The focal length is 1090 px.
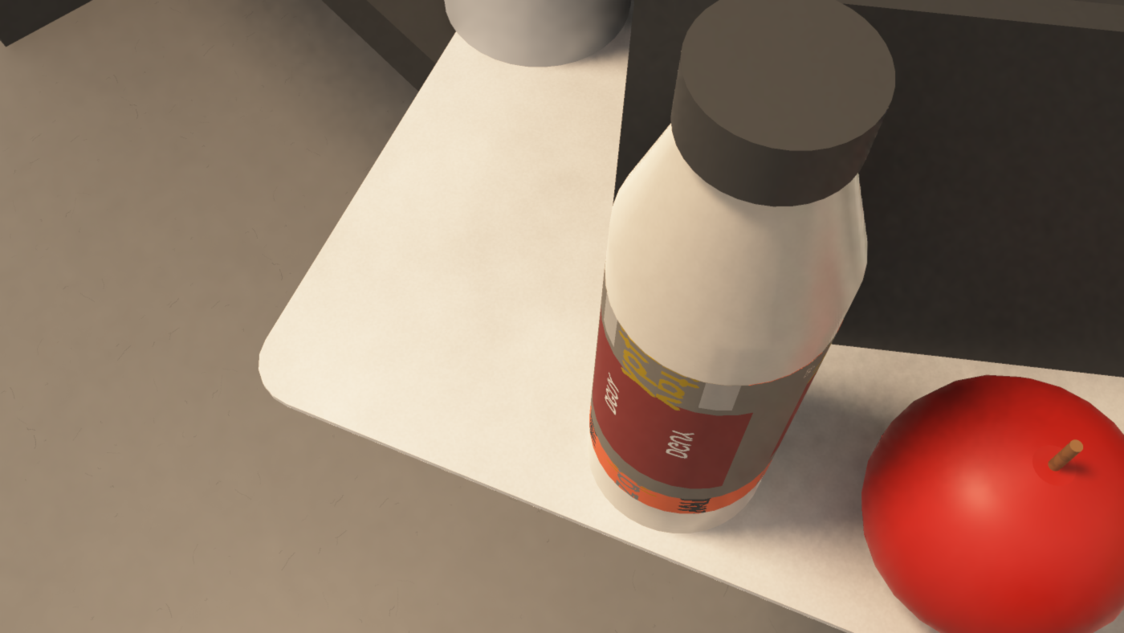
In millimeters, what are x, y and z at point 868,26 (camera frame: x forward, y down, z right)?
(156, -42, 44)

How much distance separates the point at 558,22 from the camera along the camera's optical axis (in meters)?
0.320

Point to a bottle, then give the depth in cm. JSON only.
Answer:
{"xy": [733, 257], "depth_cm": 16.7}

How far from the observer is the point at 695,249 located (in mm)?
169

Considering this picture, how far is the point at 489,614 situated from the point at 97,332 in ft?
1.541

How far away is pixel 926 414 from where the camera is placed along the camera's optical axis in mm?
233

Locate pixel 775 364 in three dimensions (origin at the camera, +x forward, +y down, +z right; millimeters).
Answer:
(185, 8, 36)

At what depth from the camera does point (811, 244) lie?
0.166 meters

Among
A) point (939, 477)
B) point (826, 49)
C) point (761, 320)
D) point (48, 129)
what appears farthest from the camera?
point (48, 129)

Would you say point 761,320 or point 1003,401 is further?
point 1003,401

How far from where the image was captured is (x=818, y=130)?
147mm

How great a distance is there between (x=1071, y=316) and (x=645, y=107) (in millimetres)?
125

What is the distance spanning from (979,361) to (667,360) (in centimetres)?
13.5

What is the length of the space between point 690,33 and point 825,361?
0.152 m

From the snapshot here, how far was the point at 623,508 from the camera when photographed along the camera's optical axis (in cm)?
26.3

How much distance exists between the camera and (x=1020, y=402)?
8.88 inches

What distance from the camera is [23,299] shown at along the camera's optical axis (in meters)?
1.066

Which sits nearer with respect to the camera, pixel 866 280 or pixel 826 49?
pixel 826 49
